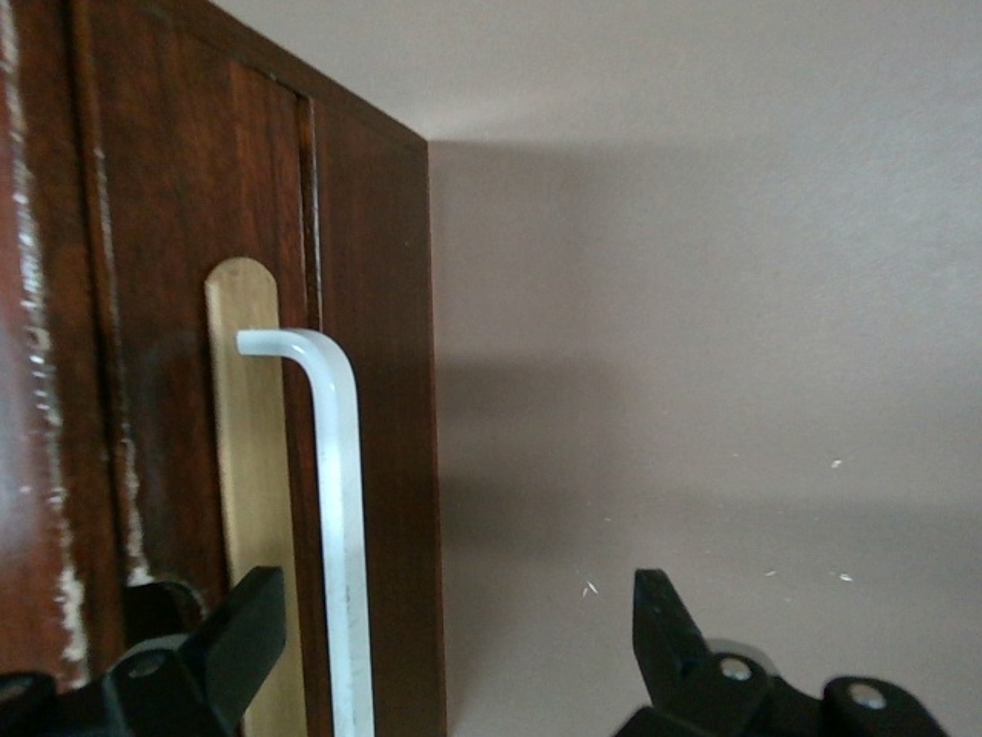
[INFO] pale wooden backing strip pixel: (247, 446)
